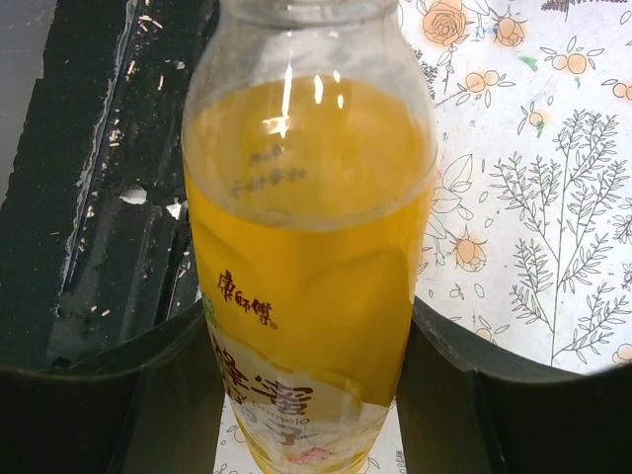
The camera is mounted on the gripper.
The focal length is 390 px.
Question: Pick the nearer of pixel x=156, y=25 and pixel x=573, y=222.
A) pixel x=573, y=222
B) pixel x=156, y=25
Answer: A) pixel x=573, y=222

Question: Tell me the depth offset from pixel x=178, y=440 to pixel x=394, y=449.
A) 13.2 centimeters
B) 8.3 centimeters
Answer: A) 13.2 centimeters

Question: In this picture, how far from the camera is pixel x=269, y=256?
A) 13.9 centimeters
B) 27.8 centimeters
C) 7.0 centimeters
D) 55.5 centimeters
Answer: C) 7.0 centimeters

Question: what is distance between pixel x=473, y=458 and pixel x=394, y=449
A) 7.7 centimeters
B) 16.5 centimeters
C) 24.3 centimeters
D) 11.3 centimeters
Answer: B) 16.5 centimeters

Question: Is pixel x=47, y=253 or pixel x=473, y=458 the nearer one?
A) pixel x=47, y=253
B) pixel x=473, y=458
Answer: B) pixel x=473, y=458

